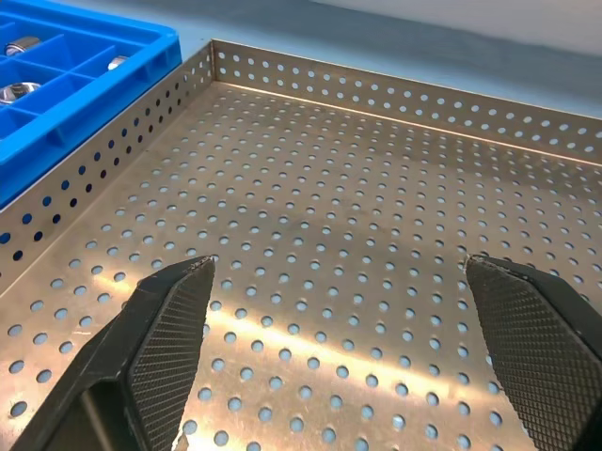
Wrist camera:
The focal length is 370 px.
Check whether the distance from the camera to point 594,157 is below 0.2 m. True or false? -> False.
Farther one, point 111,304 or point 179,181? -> point 179,181
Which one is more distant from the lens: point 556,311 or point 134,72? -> point 134,72
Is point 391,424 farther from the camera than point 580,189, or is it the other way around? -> point 580,189
